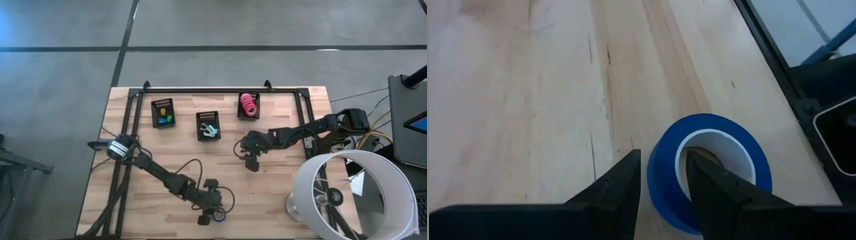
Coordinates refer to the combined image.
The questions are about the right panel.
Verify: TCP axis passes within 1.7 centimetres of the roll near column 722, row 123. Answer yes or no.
no
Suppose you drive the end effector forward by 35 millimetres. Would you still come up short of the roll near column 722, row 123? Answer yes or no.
no
